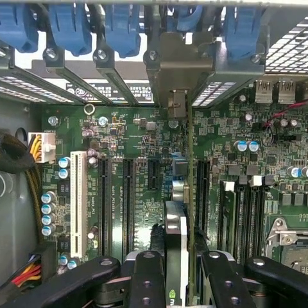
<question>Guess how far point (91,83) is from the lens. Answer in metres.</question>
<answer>0.139</answer>
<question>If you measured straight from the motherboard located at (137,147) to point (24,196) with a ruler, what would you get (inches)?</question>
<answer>3.8</answer>
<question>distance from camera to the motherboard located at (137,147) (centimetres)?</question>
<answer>21.1</answer>
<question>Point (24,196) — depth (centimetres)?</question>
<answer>20.3</answer>
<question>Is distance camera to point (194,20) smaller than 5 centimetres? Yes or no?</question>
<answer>no</answer>
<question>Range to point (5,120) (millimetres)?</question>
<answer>177</answer>
